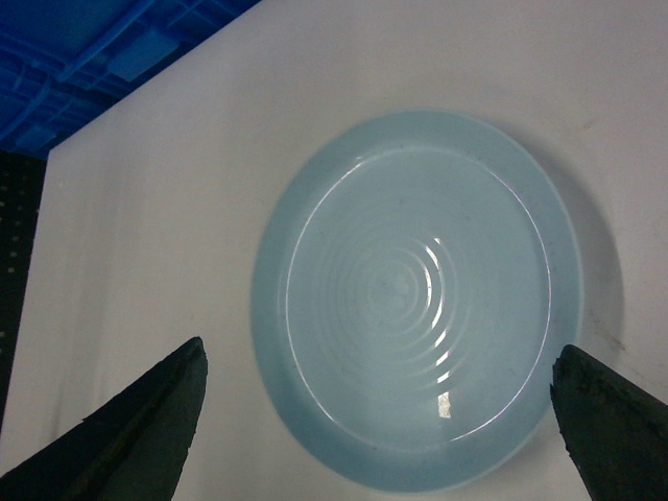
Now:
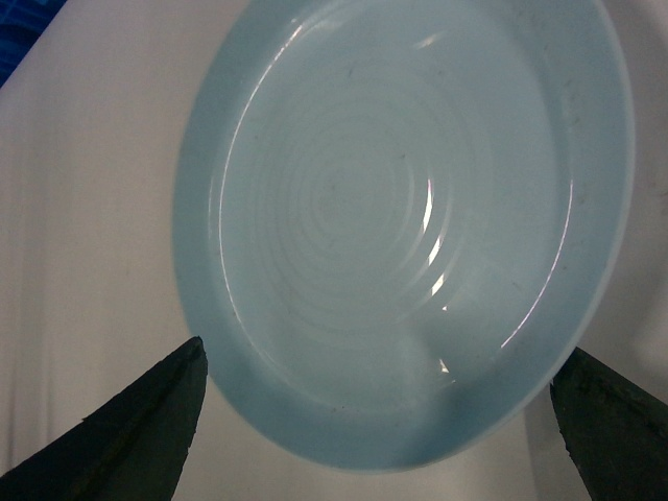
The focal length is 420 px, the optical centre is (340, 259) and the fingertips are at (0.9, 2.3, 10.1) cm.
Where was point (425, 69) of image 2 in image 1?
[456, 212]
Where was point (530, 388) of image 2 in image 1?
[520, 443]
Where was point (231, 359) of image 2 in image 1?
[293, 402]
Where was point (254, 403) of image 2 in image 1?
[313, 438]
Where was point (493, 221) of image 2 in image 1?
[499, 328]
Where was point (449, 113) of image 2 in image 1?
[471, 247]
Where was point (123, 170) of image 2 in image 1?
[193, 233]
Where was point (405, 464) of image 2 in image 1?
[432, 490]
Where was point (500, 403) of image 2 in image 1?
[499, 452]
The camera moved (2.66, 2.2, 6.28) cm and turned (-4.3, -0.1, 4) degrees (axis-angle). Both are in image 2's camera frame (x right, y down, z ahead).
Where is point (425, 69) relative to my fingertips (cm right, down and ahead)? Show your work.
Match in image 1: (456, 212)
Lens distortion: small
Corrected for the turn = (456, 212) rotated by (4.3, 0.1, -4) degrees = (453, 172)
Shift in y = 172 - 69 = 103 px
Pixels from centre = 172 - 259 = -87 px
Depth = (focal length · move down - pixels from centre · move ahead) / shift = (420 · 2.2 - (-87) · 6.28) / 103 = (924 - (-546.36)) / 103 = 1470.36 / 103 = 14.3 cm
Right of the camera = (x - centre x) · depth / focal length = (425 - 340) · 14.3 / 420 = 2.9 cm
Down from the camera = (y - centre y) · depth / focal length = (69 - 259) · 14.3 / 420 = -6.5 cm
From the fingertips = (right, down, depth) - fingertips = (2.9, -6.5, 14.3) - (0.9, 2.3, 10.1) = (2.0, -8.8, 4.2) cm
Between the fingers? no
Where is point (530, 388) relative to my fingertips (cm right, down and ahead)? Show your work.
Match in image 1: (520, 443)
Lens distortion: small
Corrected for the turn = (520, 443) rotated by (4.3, 0.1, -4) degrees = (527, 394)
Shift in y = 394 - 388 = 6 px, too small to triangulate
Estimated depth ≈ 10.0 cm
Right of the camera = (x - centre x) · depth / focal length = (530 - 340) · 10.0 / 420 = 4.5 cm
Down from the camera = (y - centre y) · depth / focal length = (388 - 259) · 10.0 / 420 = 3.1 cm
From the fingertips = (right, down, depth) - fingertips = (4.5, 3.1, 10.0) - (0.9, 2.3, 10.1) = (3.6, 0.8, -0.1) cm
Between the fingers? maybe
